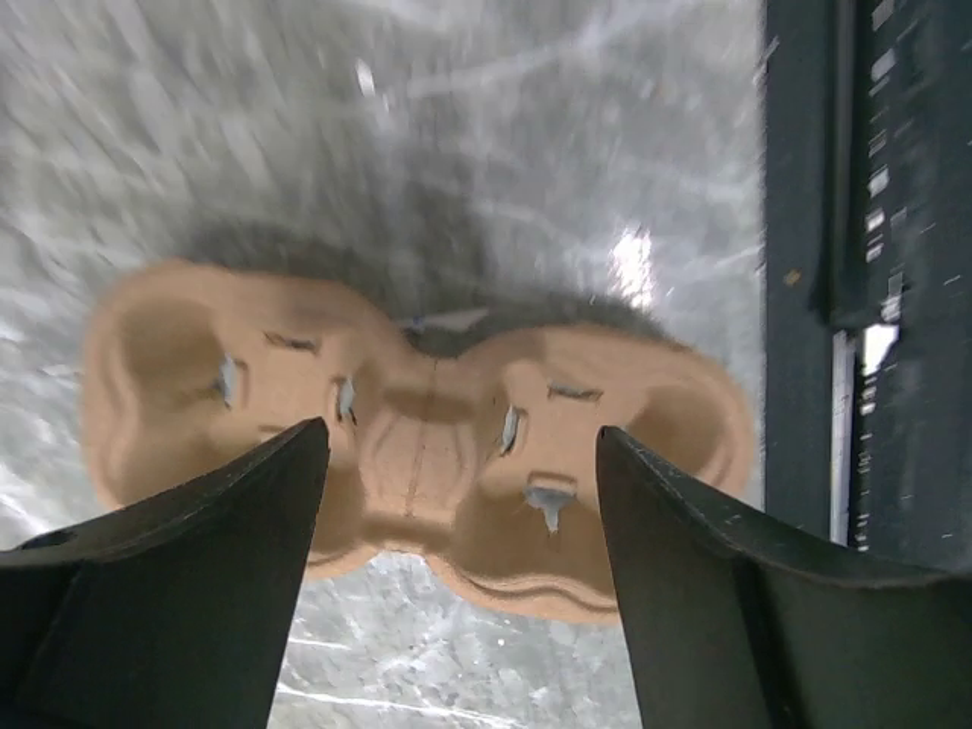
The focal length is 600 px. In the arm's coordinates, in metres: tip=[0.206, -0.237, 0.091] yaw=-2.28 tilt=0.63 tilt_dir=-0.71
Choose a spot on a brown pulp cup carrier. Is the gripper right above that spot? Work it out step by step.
Brown pulp cup carrier: at (460, 467)
Where the gripper would land: (467, 391)
Error right in the picture: about -0.002 m
Error up in the picture: about -0.024 m
Picture right, in the arm's axes = (cos(yaw), sin(yaw)) = (cos(-2.28), sin(-2.28)) = (-0.651, -0.759)
Picture up, in the arm's axes = (-sin(yaw), cos(yaw)) = (0.759, -0.651)
Move = error right * picture right + error up * picture up = -0.002 * (-0.651, -0.759) + (-0.024) * (0.759, -0.651) = (-0.017, 0.017) m
Goal = tip + move = (0.206, -0.237) + (-0.017, 0.017) = (0.189, -0.220) m
Length of the move = sqrt((-0.017)^2 + 0.017^2) = 0.024 m
Lined up (within 0.02 m)? 0.024 >= 0.02, so no
